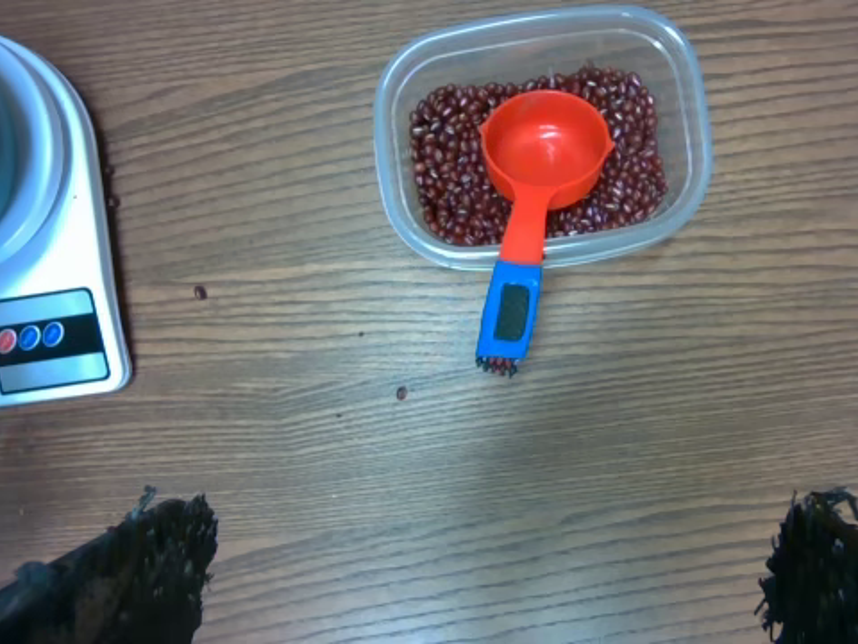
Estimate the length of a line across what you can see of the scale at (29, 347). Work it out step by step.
True size ≈ 20.3 cm
Edge pixels: (31, 52), (31, 401)
Apparent size = 401 - 52 = 349 px
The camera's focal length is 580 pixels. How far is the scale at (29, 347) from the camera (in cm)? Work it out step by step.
Distance from the camera = focal length * true size / apparent size = 580 * 20.3 / 349 = 33.7 cm
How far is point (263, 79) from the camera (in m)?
0.356
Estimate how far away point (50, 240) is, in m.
0.334
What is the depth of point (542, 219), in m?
0.277
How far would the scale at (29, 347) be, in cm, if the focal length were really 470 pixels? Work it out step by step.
Distance from the camera = focal length * true size / apparent size = 470 * 20.3 / 349 = 27.3 cm
